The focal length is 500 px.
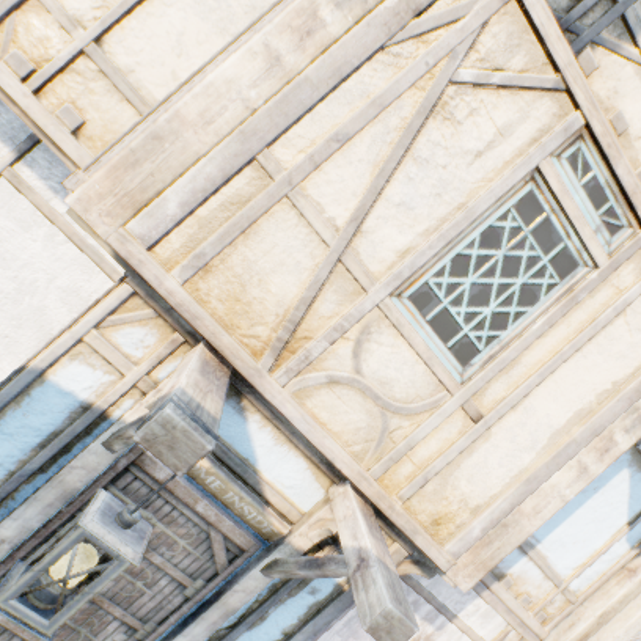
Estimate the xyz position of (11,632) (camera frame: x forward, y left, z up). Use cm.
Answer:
(372, 216, -223)

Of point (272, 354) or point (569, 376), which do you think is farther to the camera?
point (569, 376)

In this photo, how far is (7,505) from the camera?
3.62 metres

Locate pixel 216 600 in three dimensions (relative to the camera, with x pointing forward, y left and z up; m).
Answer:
(3.78, 0.77, -2.14)

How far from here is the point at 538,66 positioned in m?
3.29

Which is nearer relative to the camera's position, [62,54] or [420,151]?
[420,151]

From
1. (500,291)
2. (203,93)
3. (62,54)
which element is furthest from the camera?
(62,54)

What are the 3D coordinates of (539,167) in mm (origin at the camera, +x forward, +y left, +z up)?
(3362, -1508, 1037)

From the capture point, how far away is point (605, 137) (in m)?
3.35

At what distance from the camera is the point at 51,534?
3632 millimetres

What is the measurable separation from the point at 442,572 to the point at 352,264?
270cm

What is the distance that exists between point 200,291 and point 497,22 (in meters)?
2.51

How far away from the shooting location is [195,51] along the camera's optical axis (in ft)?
13.7

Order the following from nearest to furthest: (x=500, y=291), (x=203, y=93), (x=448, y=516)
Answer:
(x=203, y=93)
(x=500, y=291)
(x=448, y=516)

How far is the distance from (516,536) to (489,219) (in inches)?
102

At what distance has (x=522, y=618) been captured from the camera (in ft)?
18.4

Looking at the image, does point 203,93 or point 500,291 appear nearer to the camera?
point 203,93

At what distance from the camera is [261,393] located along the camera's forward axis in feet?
11.2

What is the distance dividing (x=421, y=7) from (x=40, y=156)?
338 centimetres

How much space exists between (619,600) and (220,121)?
689 centimetres

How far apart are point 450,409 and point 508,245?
125cm

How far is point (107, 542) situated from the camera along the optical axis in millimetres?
2159

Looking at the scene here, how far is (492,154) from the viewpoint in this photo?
335 cm
